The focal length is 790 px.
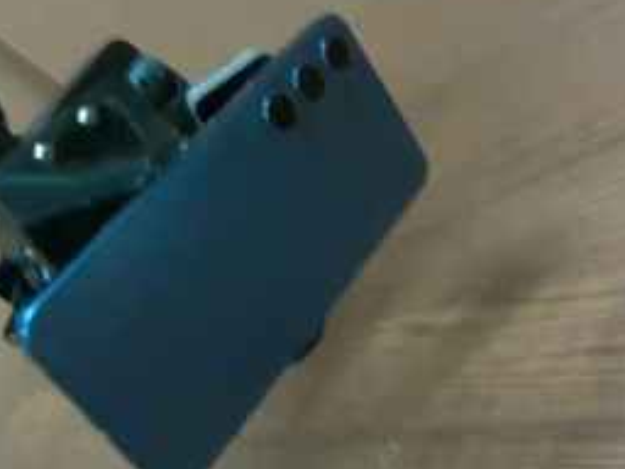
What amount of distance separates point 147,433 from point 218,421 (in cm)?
2.4

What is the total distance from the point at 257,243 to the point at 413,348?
9.11 inches

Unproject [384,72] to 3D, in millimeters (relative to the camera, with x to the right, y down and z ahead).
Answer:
(60, -140, 693)

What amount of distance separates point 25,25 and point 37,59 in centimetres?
6.8

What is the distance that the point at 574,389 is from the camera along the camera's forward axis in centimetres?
36.3

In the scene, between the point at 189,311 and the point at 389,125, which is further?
the point at 389,125

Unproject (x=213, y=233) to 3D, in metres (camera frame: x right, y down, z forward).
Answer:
(-0.030, 0.000, 0.238)

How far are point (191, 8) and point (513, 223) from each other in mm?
538

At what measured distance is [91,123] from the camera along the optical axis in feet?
0.90

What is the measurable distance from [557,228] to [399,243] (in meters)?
0.12

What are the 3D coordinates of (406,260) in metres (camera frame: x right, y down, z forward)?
(0.058, 0.016, 0.514)

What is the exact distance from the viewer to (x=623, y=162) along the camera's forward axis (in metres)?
0.42

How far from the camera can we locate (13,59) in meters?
1.09

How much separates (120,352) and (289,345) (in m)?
0.06

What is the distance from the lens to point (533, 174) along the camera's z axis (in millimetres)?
469

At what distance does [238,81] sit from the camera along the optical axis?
13.32 inches

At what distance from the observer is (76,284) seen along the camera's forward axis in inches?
8.22

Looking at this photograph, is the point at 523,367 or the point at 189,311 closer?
the point at 189,311

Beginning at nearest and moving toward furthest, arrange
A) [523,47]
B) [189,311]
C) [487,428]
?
[189,311] → [487,428] → [523,47]

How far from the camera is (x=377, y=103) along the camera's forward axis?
0.28 metres

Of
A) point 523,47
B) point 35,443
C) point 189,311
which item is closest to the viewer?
point 189,311

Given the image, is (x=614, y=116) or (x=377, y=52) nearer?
(x=614, y=116)

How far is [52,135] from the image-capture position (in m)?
0.27
